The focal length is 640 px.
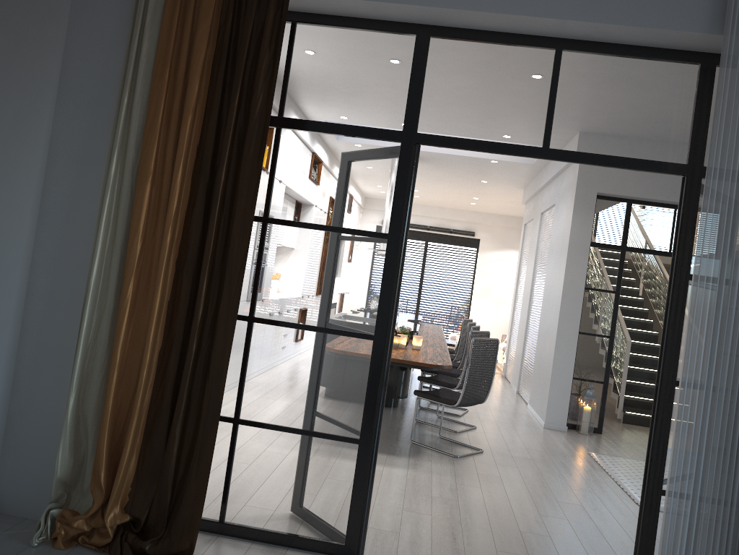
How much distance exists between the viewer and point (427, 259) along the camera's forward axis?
15.9 meters

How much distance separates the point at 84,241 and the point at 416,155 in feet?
5.55

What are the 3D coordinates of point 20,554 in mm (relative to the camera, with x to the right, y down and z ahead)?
(-1508, 1269, 2766)

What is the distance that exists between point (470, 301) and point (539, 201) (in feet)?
20.2

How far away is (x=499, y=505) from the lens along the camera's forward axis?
4305 millimetres

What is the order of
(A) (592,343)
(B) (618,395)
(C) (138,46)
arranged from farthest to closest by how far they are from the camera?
(B) (618,395) → (A) (592,343) → (C) (138,46)

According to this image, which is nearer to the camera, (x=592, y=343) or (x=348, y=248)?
(x=348, y=248)

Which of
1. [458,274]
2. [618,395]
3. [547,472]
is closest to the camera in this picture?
[547,472]

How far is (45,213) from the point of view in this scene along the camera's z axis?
3.18 m

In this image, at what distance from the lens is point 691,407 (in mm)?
2818

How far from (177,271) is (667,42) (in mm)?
2567

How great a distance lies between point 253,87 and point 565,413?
220 inches

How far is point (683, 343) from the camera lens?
10.1ft

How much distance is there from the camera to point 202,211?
299 centimetres

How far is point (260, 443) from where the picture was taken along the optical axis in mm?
3250

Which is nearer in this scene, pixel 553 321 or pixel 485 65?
pixel 485 65

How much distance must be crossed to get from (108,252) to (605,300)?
5.84 m

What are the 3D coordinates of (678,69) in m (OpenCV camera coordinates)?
(1.51, -0.93, 3.12)

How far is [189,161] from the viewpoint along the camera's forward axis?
10.0ft

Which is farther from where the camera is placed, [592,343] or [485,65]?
[592,343]

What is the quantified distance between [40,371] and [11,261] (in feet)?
1.84

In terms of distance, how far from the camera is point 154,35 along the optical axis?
3113mm

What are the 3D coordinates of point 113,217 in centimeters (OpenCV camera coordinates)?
(-123, -21, 308)
